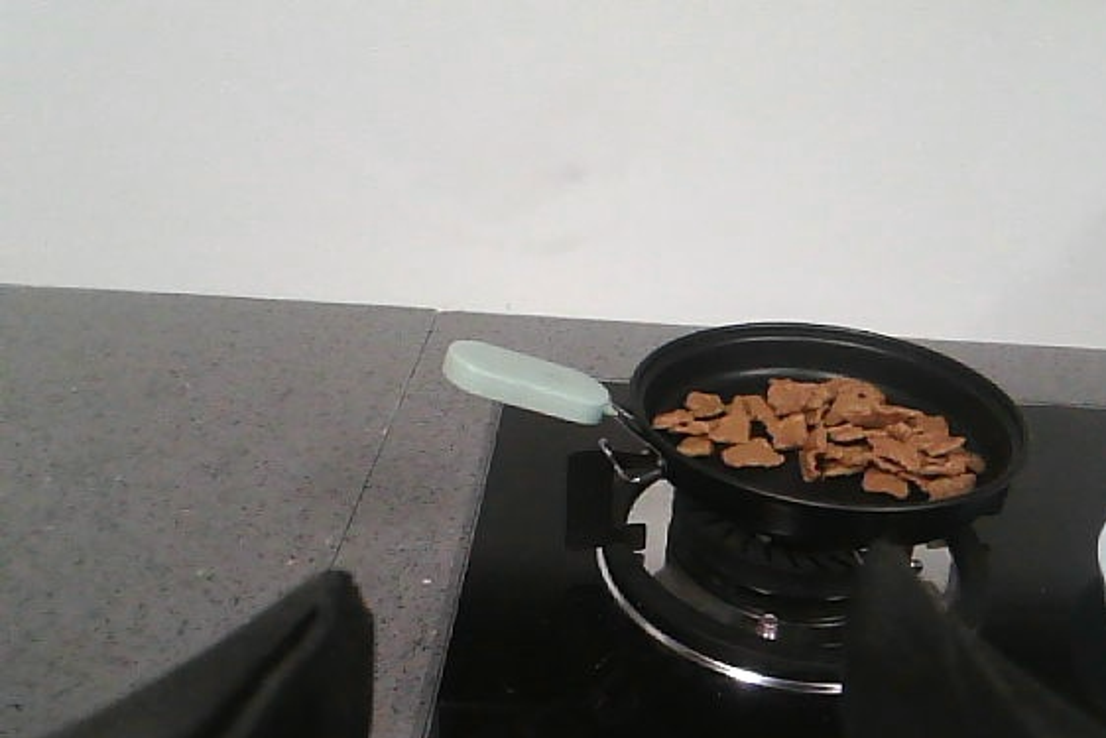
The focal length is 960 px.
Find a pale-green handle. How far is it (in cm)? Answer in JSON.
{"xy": [526, 382], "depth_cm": 35.4}
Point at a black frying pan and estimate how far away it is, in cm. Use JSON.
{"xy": [729, 363], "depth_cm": 47.0}
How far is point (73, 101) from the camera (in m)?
0.61
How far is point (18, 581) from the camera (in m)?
0.41
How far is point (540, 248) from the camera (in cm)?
66.1
